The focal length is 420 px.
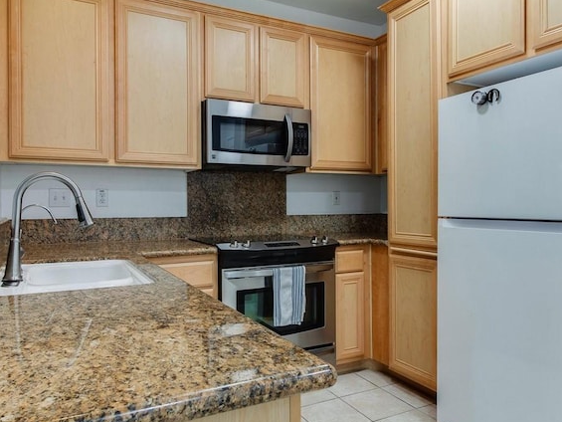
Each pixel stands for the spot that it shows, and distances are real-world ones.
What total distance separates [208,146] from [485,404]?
1907 mm

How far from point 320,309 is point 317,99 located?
1410 millimetres

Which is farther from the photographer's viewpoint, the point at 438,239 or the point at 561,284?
the point at 438,239

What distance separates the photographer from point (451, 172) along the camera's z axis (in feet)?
6.49

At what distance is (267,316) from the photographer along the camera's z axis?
2.47 meters

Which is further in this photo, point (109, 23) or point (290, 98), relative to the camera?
point (290, 98)

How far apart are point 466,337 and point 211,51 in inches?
82.9

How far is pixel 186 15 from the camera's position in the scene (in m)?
2.53

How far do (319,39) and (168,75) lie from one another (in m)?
1.09

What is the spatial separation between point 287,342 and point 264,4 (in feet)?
9.92

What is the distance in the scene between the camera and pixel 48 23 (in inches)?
87.0

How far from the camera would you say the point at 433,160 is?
2.23 metres

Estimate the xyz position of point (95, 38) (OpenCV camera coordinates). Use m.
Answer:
(-1.02, -0.95, 2.31)

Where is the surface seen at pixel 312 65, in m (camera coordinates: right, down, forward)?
(0.21, -0.99, 2.89)

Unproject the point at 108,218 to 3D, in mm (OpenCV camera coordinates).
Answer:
(-1080, 47, 2611)

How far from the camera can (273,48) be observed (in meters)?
2.77

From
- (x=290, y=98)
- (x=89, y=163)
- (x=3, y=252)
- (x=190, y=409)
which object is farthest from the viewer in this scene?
(x=290, y=98)

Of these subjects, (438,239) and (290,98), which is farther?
(290,98)

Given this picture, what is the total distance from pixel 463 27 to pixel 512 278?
122cm

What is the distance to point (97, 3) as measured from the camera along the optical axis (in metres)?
2.31

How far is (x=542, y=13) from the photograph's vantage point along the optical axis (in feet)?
5.75

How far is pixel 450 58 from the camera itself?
7.06 ft

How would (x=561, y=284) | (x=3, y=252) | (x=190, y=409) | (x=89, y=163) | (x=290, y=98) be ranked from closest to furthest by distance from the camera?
(x=190, y=409), (x=561, y=284), (x=3, y=252), (x=89, y=163), (x=290, y=98)
